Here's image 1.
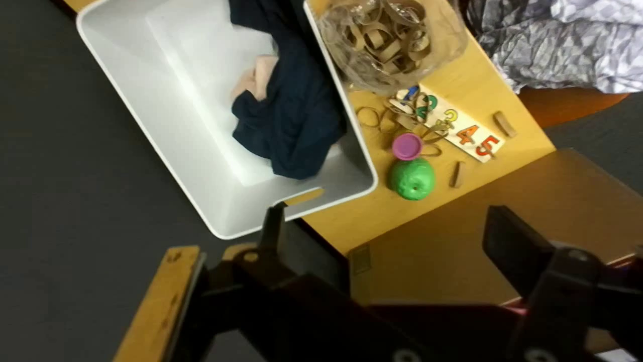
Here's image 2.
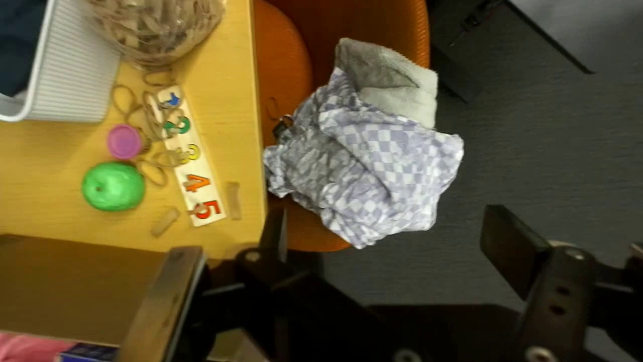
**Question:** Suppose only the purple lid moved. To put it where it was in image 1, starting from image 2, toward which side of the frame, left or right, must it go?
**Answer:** Right

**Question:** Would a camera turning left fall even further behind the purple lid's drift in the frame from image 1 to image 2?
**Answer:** No

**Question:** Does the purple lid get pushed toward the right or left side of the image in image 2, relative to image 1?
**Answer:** Left

